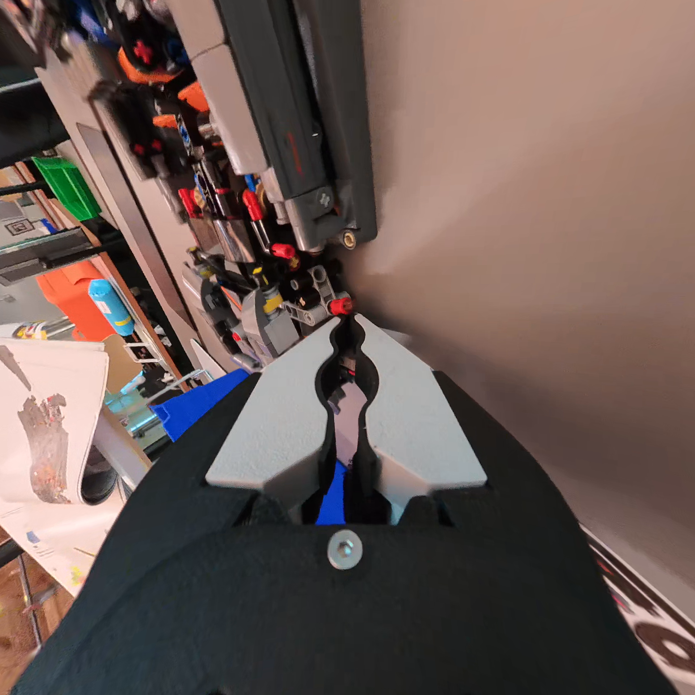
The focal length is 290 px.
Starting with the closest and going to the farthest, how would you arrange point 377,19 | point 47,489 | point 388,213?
point 377,19 → point 388,213 → point 47,489

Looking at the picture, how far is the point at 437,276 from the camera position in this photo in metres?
0.106

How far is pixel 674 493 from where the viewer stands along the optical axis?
0.087m

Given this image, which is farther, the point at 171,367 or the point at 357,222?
the point at 171,367

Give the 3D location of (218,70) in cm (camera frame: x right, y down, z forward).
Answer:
(-3.4, -7.3, 7.7)

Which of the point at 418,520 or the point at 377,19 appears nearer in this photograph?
the point at 418,520

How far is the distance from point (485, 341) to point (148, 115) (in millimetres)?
181

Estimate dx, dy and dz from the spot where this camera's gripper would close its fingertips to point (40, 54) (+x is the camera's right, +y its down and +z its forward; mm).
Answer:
(-271, -244, 106)

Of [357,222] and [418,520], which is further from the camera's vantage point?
[357,222]

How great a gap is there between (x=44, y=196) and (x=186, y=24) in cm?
378.5

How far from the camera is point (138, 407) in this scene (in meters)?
2.881

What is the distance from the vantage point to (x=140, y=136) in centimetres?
13.8

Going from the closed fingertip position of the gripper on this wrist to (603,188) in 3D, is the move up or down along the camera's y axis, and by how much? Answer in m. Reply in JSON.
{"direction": "up", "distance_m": 0.020}

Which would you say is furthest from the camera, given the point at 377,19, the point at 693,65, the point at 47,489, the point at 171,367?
the point at 171,367

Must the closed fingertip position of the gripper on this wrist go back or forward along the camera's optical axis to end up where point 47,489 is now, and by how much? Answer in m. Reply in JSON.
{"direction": "forward", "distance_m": 0.218}

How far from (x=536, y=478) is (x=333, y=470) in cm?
4.8

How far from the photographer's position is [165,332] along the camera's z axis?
6.139 feet

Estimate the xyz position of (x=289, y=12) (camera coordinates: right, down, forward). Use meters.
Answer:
(-0.015, -0.088, 0.077)

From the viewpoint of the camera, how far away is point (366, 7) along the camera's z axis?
79 mm

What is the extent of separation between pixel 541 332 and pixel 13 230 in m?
7.220

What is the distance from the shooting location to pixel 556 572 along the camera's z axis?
50mm

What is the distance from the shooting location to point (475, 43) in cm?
6.8

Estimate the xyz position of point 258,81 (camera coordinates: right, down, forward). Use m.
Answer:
(-0.024, -0.071, 0.078)

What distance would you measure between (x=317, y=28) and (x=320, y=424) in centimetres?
10.4

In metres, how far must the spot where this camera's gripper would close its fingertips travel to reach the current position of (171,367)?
2.003

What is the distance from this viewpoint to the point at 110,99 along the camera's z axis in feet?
0.423

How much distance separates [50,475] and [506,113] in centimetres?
55.4
